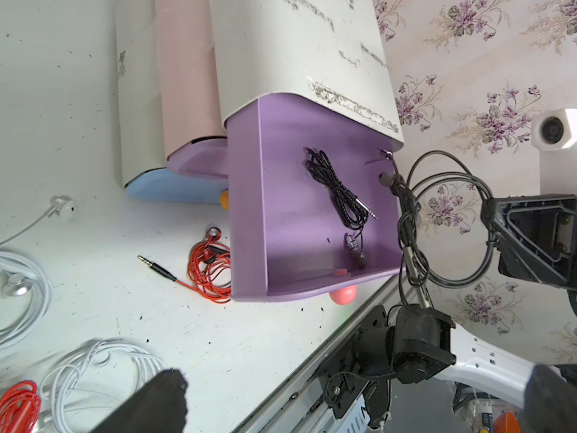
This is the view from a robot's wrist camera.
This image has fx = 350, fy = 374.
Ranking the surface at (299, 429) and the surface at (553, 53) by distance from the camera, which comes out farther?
The surface at (553, 53), by depth.
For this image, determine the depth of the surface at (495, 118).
I'd estimate 25.4 in.
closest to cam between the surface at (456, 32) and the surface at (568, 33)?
The surface at (568, 33), by the look of it.
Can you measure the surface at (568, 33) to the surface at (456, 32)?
Roughly 8.2 in.
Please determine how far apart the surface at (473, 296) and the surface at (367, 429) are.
approx 15.2 in
